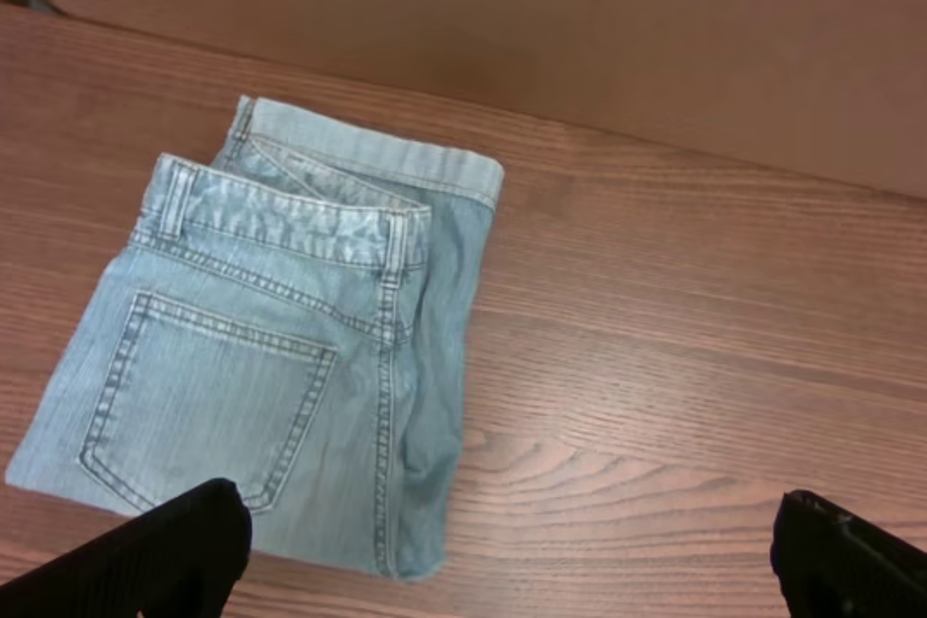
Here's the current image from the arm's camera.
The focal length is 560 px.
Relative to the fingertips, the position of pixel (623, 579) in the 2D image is lower.
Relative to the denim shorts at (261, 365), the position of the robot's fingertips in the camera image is lower.
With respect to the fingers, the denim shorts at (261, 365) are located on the left.
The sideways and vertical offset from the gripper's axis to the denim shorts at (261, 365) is 0.161 m to the left and 0.117 m down.
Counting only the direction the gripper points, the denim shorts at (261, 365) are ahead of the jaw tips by 0.238 m.
